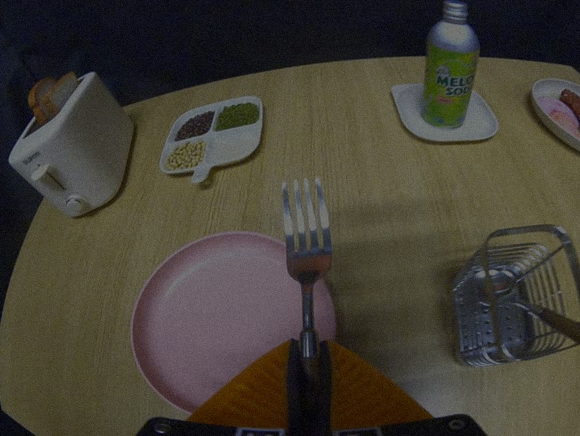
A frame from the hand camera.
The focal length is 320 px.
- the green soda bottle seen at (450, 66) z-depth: 27.8 cm
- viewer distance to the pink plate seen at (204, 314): 29.4 cm
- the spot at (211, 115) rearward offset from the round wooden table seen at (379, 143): 10.1 cm
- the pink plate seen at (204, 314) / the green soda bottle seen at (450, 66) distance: 39.5 cm
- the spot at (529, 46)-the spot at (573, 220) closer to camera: The spot at (573, 220)
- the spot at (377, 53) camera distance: 57.4 cm
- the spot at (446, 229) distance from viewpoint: 29.5 cm
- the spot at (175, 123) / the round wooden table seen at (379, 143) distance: 33.4 cm
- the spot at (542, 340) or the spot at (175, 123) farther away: The spot at (175, 123)
